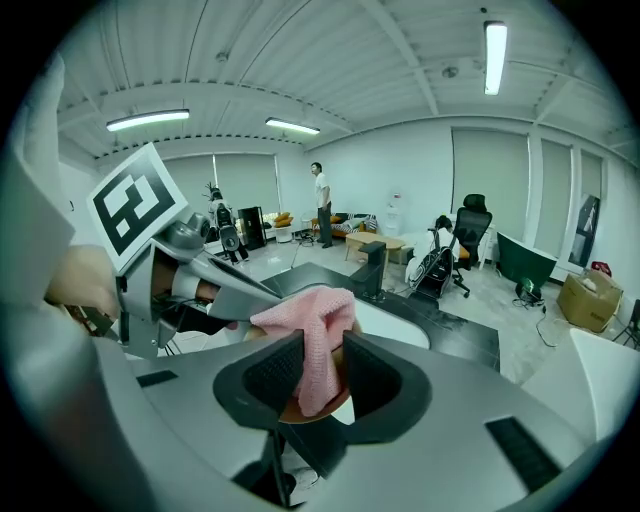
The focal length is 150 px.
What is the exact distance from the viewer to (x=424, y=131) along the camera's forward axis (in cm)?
205.8

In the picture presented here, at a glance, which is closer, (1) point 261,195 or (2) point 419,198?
(2) point 419,198

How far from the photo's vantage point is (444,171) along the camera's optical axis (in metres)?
2.139

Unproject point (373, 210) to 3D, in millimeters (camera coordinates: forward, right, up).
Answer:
(3352, 1164, 1094)

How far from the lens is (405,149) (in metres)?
2.431

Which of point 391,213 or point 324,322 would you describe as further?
point 391,213

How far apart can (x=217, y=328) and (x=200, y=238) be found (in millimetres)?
92

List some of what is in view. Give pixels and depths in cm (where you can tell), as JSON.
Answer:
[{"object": "cloth", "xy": [313, 325], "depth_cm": 9.9}, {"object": "bowl", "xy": [300, 408]}]

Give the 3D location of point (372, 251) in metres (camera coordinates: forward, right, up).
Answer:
(0.386, 0.128, 0.015)

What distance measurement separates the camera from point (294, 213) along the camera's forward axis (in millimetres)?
4341

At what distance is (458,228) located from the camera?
1.517 meters

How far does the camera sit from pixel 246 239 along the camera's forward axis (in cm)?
329.4

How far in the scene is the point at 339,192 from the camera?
379.0cm

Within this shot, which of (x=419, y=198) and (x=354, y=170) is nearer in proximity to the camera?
(x=419, y=198)

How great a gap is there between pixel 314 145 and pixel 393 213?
9.501 ft

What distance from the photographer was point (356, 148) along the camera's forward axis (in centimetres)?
306.6

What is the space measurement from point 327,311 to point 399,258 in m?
2.311

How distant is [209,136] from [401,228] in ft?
15.614
